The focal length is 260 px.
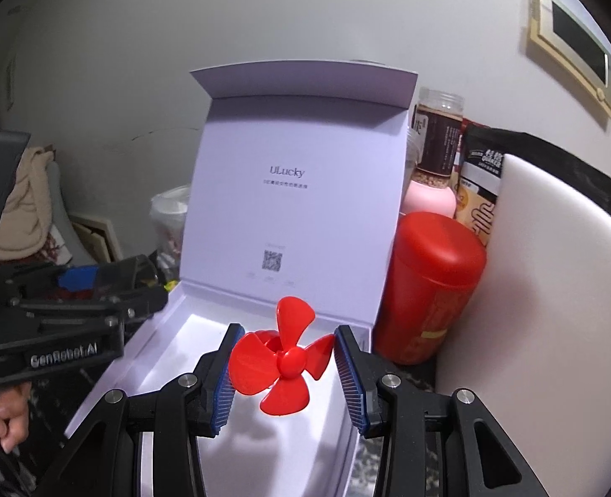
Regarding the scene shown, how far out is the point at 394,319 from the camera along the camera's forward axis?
0.242m

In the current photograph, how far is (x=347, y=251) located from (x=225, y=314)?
15.8 centimetres

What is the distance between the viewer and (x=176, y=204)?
27.7 cm

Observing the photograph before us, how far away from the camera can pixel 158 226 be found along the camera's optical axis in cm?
29.5

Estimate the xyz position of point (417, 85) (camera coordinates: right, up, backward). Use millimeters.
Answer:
(168, 242, -299)

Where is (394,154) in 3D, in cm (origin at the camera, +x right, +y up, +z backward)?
(8.6, 9.0, -22.6)

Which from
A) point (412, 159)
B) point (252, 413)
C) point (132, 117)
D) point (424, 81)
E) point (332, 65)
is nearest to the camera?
point (332, 65)

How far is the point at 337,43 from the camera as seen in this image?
0.300 m

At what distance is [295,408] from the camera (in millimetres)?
99

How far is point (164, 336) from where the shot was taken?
25.0 centimetres

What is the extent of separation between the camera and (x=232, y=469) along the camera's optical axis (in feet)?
0.511

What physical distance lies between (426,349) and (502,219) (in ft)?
0.510

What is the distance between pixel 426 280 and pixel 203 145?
0.271 m

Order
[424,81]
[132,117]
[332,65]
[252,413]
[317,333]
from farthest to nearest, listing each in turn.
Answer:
[132,117]
[424,81]
[317,333]
[252,413]
[332,65]

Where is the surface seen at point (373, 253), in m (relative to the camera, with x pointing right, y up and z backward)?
(0.064, -0.004, -0.235)

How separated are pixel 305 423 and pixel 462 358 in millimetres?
165

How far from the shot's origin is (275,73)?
0.208 meters

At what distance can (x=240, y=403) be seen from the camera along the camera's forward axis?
21.3cm

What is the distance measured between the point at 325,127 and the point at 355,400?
0.776 ft

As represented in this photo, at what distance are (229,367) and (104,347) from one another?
0.061 metres

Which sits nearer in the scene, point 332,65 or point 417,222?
point 332,65

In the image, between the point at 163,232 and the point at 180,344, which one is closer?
the point at 180,344

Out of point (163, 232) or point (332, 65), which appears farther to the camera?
point (163, 232)
